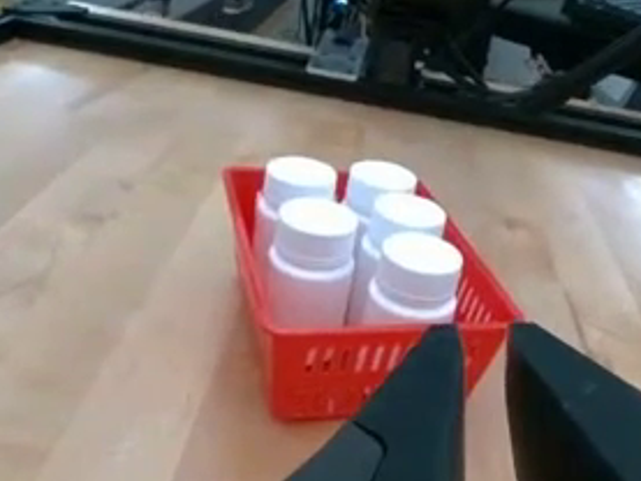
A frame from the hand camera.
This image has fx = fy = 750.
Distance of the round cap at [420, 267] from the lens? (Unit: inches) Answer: 12.5 in
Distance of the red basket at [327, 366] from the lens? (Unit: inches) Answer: 11.8 in
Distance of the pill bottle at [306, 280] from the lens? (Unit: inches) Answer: 12.7 in
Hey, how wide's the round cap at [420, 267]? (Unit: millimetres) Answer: 33 mm
